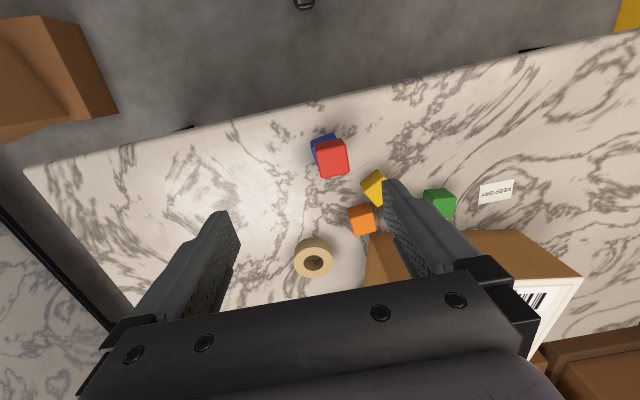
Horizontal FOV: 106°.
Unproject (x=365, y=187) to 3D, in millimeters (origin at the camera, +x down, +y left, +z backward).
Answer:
(-29, -107, -569)

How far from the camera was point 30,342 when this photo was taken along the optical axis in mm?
1172

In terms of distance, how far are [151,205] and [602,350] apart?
2367mm

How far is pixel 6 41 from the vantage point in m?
0.874

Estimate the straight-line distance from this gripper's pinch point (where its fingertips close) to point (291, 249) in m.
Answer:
0.565

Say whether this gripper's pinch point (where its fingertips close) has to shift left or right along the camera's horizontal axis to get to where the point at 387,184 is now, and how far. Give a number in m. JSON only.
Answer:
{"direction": "right", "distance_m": 0.046}

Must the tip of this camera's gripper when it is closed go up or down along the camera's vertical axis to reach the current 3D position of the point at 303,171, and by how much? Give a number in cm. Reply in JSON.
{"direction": "up", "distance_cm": 7.9}

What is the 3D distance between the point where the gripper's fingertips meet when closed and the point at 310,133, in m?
0.430

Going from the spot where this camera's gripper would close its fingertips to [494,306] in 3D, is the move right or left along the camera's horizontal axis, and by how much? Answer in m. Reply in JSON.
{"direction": "right", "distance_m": 0.047}

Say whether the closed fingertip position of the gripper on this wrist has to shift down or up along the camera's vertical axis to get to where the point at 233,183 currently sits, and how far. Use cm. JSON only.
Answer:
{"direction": "up", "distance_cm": 5.0}

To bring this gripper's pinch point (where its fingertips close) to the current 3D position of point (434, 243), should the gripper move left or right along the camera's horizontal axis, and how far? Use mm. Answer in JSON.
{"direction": "right", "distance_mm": 50}

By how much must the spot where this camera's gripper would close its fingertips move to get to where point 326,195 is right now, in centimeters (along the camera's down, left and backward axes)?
(-2.1, -2.5, -47.2)

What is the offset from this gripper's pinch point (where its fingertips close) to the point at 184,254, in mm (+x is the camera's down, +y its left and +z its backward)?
(16, 54, 42)

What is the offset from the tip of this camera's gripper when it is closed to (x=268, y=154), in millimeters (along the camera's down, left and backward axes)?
(-116, 113, -414)

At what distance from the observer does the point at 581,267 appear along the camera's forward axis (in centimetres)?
80.4

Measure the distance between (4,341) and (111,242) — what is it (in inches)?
43.10

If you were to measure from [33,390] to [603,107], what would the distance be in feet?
7.821

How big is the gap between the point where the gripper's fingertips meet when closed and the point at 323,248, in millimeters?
511

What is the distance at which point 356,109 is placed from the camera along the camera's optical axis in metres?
0.534

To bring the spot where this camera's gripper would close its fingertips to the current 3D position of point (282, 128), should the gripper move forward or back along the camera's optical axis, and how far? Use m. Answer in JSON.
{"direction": "forward", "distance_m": 0.390}
